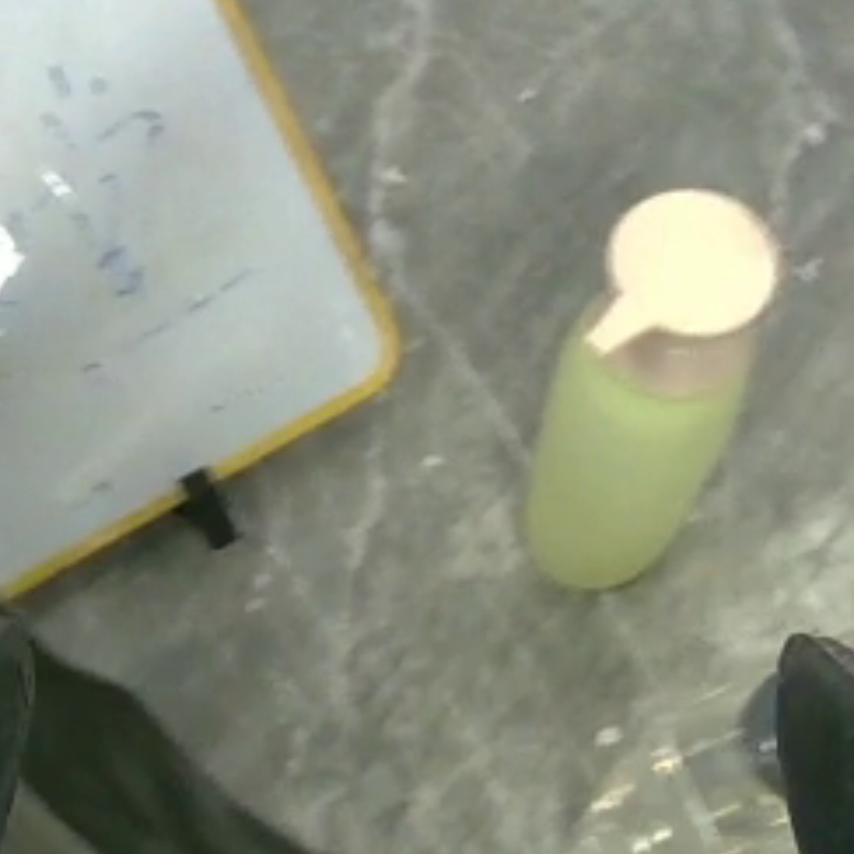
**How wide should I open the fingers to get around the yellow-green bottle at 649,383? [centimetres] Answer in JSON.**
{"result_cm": 5.7}

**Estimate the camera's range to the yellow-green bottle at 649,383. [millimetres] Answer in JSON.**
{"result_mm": 413}

